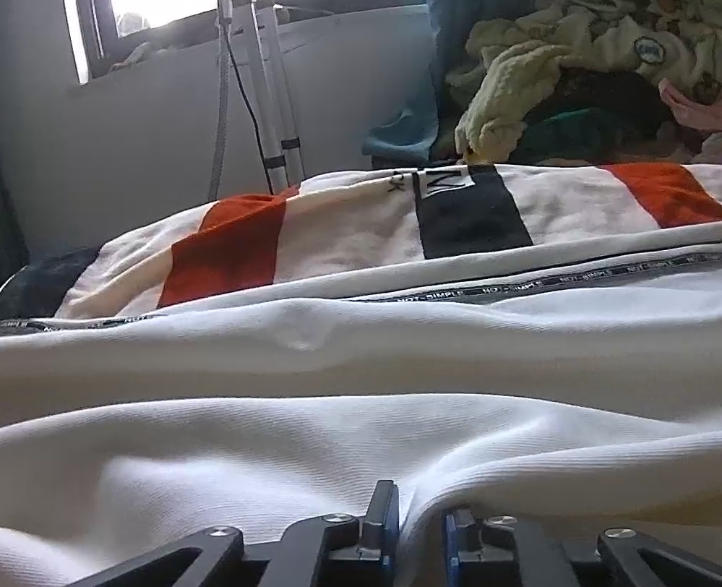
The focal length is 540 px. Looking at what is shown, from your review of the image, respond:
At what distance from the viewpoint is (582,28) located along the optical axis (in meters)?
1.213

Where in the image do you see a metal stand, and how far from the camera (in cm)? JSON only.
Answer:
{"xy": [264, 81], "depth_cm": 135.4}

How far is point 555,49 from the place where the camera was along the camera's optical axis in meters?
1.180

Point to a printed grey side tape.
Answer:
(633, 272)

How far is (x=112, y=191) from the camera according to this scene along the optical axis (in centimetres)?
152.1

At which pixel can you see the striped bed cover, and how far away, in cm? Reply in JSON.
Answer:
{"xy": [655, 196], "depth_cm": 48.3}

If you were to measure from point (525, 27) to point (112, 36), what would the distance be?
1217mm

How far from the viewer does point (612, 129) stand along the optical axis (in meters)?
1.119

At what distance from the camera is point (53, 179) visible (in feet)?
4.851

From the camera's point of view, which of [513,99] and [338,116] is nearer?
[513,99]

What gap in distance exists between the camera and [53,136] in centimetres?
143.4

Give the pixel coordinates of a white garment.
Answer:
(344, 435)

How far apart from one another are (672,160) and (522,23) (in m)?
0.549

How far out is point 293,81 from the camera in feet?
4.872

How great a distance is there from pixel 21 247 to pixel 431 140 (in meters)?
1.272

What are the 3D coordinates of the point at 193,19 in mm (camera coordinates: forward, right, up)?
(1449, -518, 837)

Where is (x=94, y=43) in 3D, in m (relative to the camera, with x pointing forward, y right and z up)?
(1.439, -0.846, 0.806)

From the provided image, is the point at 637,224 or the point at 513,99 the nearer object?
the point at 637,224

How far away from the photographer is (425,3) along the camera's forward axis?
1.474m

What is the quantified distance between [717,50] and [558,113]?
0.470 meters

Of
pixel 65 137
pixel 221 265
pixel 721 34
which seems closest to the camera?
pixel 221 265
